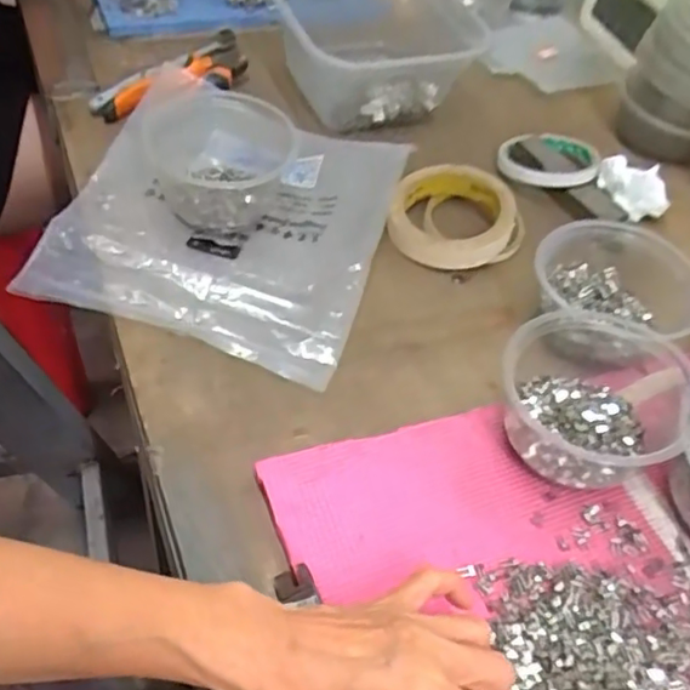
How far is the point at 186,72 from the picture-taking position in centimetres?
65.8

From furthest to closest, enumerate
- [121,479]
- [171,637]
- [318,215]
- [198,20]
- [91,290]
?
1. [121,479]
2. [198,20]
3. [318,215]
4. [91,290]
5. [171,637]

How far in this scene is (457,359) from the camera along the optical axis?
53.3 cm

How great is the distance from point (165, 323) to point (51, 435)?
0.49 meters

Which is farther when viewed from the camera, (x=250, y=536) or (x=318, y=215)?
(x=318, y=215)

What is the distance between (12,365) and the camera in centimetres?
78.9

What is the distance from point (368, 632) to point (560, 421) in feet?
0.68

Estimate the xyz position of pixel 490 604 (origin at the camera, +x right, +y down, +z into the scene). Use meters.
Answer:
(0.081, 0.145, 0.397)

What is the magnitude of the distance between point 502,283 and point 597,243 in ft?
0.24

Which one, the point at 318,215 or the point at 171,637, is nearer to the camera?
the point at 171,637

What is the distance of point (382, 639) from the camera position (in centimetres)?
31.1

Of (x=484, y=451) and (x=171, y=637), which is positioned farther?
(x=484, y=451)

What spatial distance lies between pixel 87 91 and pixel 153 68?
63 mm

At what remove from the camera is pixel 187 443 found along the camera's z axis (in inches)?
17.67

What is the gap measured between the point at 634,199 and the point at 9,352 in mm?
644

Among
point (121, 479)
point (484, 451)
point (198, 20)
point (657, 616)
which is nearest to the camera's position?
point (657, 616)

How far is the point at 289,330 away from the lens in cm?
51.7

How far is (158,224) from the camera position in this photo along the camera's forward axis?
564 millimetres

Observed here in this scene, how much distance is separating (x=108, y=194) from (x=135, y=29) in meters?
0.24

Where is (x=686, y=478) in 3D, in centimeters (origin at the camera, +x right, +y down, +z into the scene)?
(19.8, 7.9, 43.0)

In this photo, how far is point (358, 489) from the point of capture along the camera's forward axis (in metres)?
0.43

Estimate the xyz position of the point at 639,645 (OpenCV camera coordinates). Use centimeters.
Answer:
(16.0, 16.4, 38.8)

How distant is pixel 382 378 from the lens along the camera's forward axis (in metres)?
0.51
